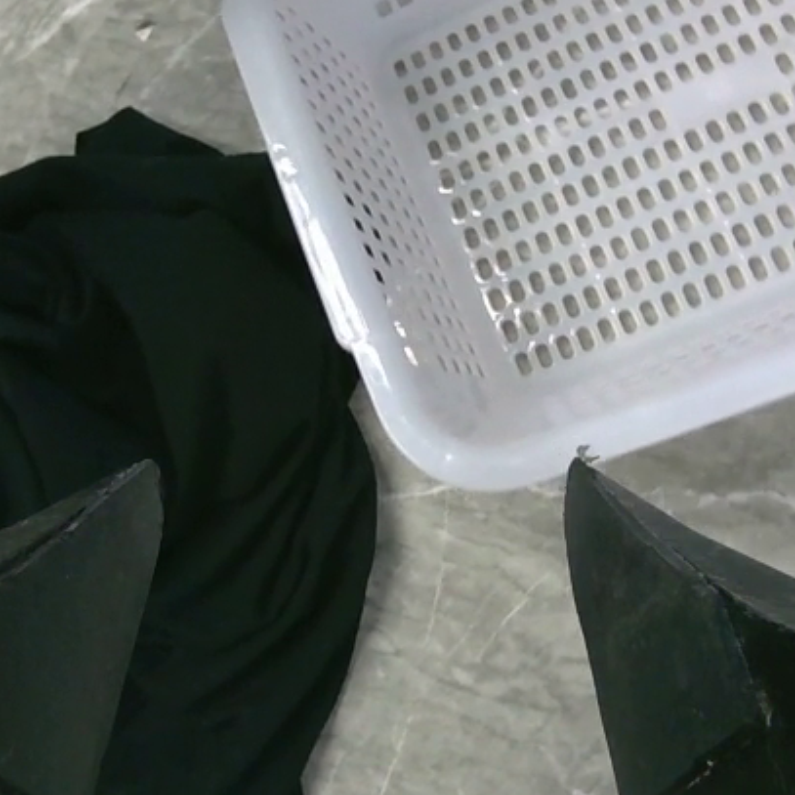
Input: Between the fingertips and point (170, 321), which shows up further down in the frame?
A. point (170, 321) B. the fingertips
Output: B.
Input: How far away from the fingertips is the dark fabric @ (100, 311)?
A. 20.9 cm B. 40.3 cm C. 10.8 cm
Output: A.
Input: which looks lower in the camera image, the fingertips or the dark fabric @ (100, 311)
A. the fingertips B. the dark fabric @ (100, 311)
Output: A.
